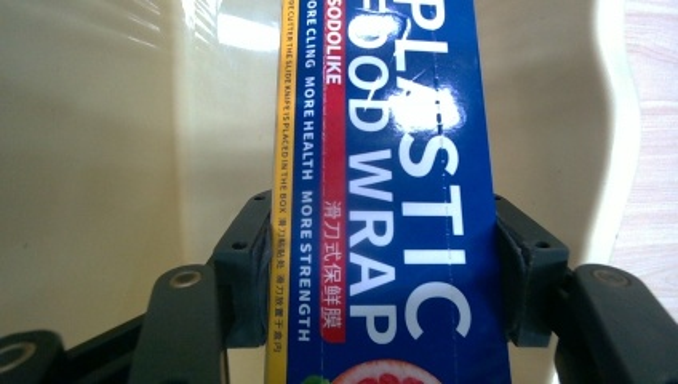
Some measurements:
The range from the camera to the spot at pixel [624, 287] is 6 centimeters.
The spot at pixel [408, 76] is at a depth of 9 centimeters.
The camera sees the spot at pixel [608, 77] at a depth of 9 centimeters.
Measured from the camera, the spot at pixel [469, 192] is 8 centimeters away.
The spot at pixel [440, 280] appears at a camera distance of 8 centimeters.
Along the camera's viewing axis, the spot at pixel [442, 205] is 8 centimeters out.
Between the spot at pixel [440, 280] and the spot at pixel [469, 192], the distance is 2 centimeters.
